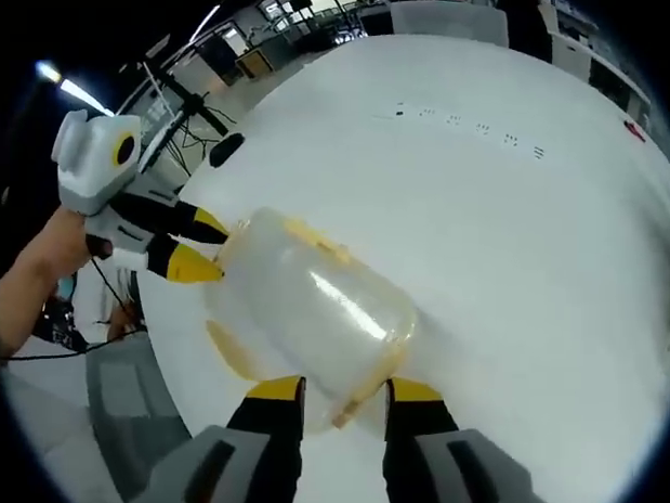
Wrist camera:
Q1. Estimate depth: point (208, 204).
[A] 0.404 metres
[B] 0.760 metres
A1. [A] 0.404 metres

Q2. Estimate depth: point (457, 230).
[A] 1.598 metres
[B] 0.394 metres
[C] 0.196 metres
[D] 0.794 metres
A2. [C] 0.196 metres

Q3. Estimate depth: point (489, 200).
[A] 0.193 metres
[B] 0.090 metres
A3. [A] 0.193 metres

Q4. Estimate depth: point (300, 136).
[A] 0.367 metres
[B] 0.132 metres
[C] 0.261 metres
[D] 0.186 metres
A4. [A] 0.367 metres

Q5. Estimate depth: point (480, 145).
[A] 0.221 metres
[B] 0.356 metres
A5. [A] 0.221 metres

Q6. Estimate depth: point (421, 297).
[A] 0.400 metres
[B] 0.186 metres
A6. [B] 0.186 metres

